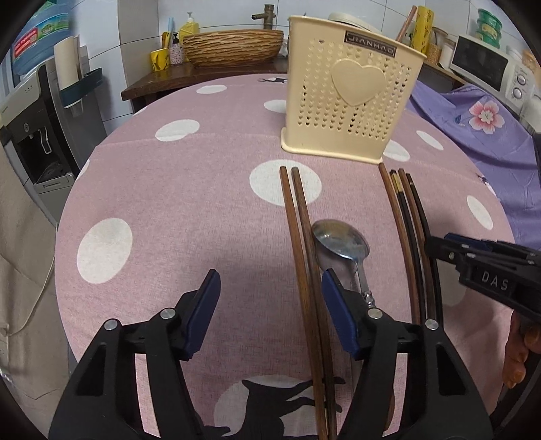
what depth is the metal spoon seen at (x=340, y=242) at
Around 148 mm.

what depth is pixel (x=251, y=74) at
Around 484 mm.

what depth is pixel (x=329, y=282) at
Around 103 mm.

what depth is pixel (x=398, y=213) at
Around 180 mm.

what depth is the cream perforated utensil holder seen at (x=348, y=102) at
Around 177 mm.

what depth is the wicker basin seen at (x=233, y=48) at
Around 487 mm.

